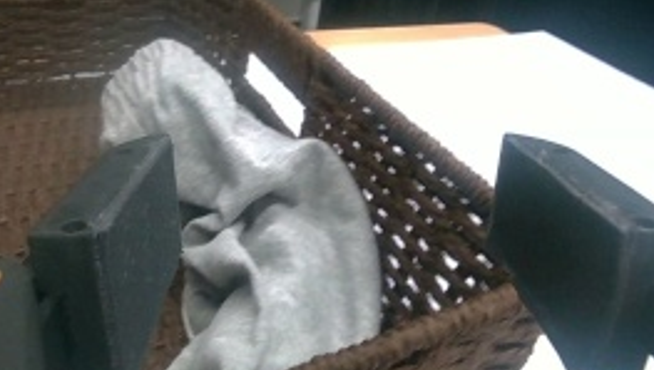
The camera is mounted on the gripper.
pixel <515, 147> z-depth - 0.104 metres
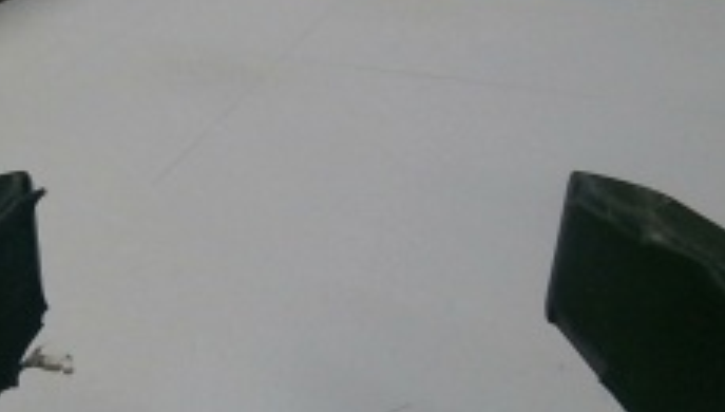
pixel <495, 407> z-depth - 0.205 metres
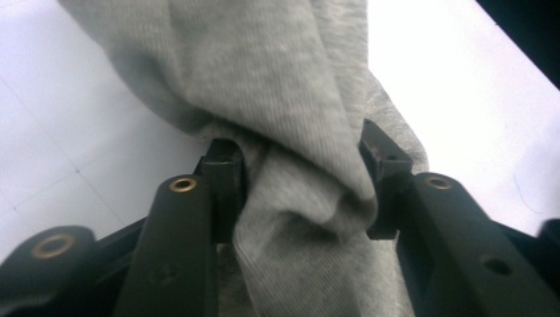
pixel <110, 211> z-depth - 0.148 metres
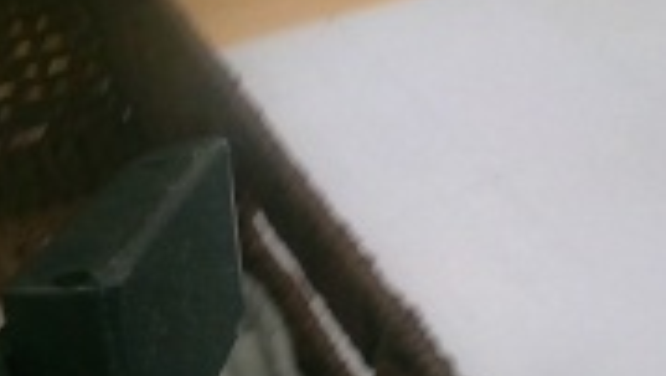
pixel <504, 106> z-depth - 0.420 metres
